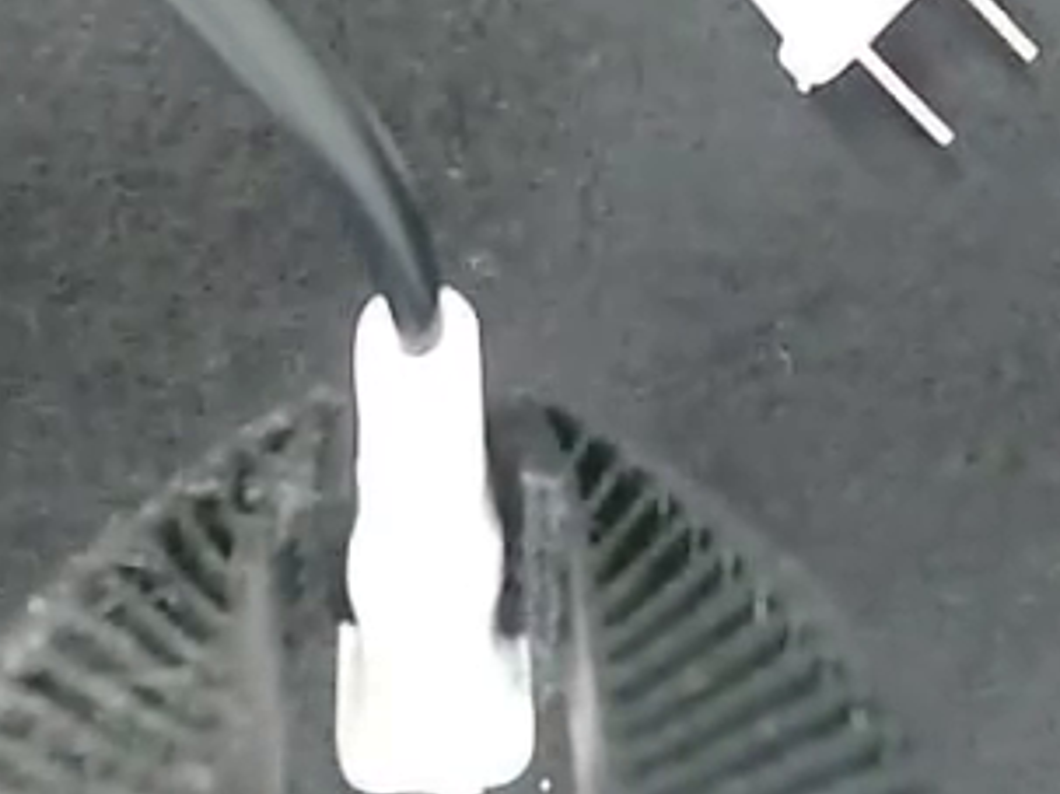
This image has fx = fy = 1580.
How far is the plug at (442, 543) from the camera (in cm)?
12.1
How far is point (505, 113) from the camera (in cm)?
17.0
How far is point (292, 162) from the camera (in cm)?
17.1
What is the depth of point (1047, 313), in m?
0.171
